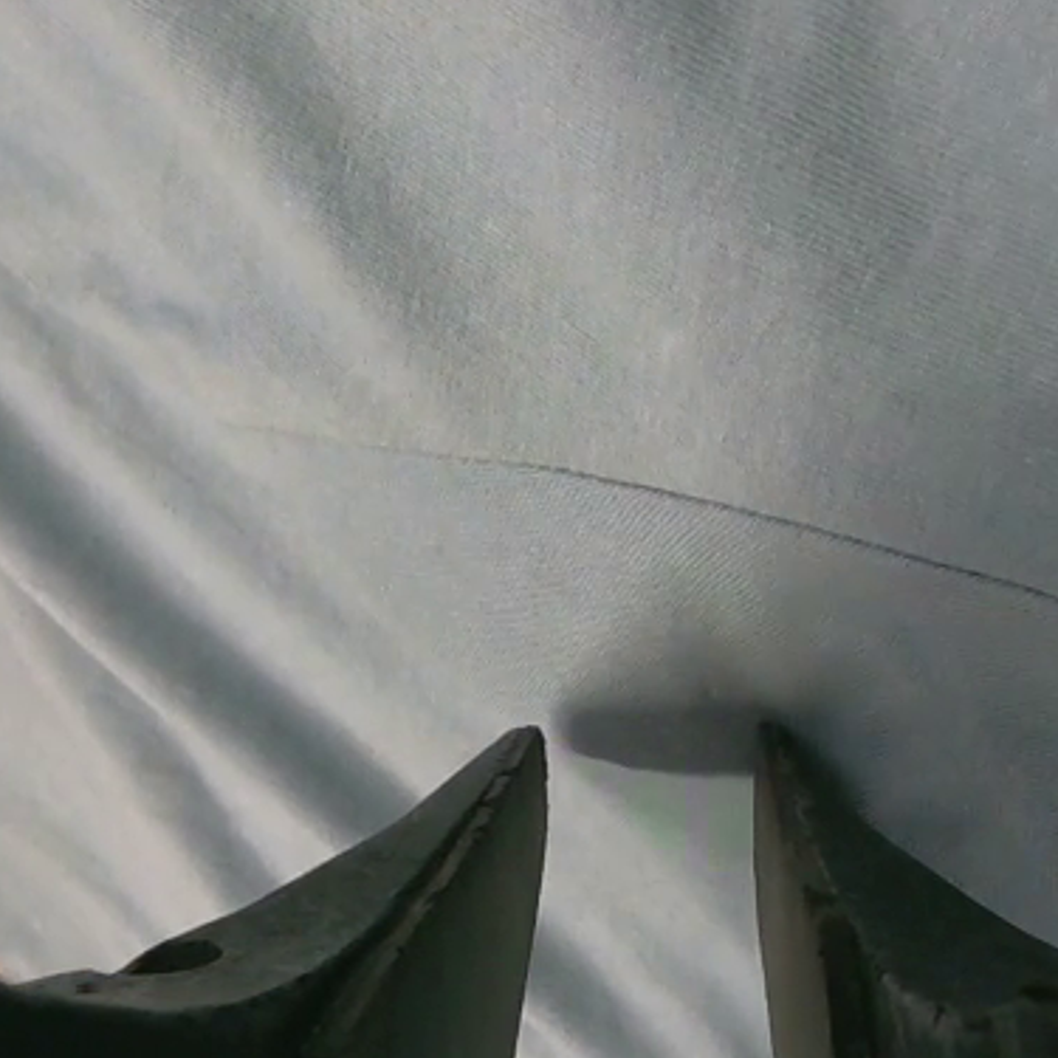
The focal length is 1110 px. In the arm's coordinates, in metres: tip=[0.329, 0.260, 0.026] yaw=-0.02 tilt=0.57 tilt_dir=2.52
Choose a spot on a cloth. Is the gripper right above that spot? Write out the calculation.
Cloth: at (320, 368)
Going straight down, the gripper lands at: (680, 716)
Gap right in the image ≈ -0.056 m
Gap up in the image ≈ 0.042 m
Image right, in the arm's axes = (cos(yaw), sin(yaw)) = (cos(-0.02), sin(-0.02)) = (1.000, -0.020)
Image up, in the arm's axes = (-sin(yaw), cos(yaw)) = (0.020, 1.000)
Move = gap right · image right + gap up · image up = -0.056 · (1.000, -0.020) + 0.042 · (0.020, 1.000) = (-0.055, 0.043) m
Target = tip + move = (0.329, 0.260) + (-0.055, 0.043) = (0.274, 0.303) m
Length of the move = √((-0.055)² + 0.043²) = 0.070 m
Lined up (within 0.02 m)? 0.070 ≥ 0.02, so no
